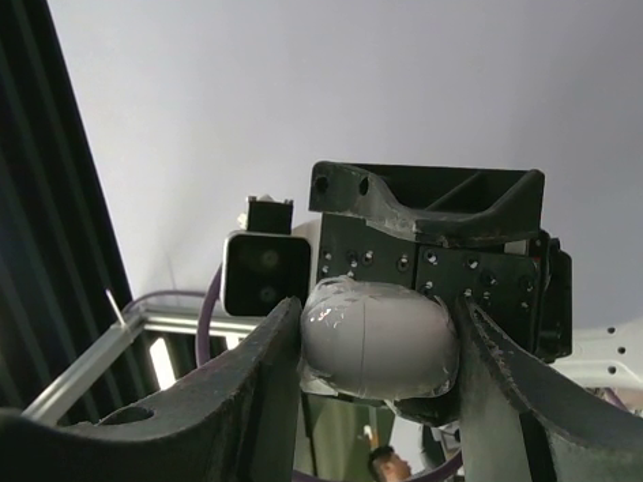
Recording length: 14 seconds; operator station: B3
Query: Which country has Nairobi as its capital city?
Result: Nairobi is the capital of Kenya.
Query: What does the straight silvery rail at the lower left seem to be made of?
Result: Metal, probably aluminium
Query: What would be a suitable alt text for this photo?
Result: A gripper's two dark fingers hold a pale, rounded object in front of some black machinery.
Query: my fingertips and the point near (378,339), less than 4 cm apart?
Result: Yep.
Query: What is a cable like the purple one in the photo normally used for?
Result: Carrying power or data
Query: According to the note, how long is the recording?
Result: The recording is 14 seconds long.
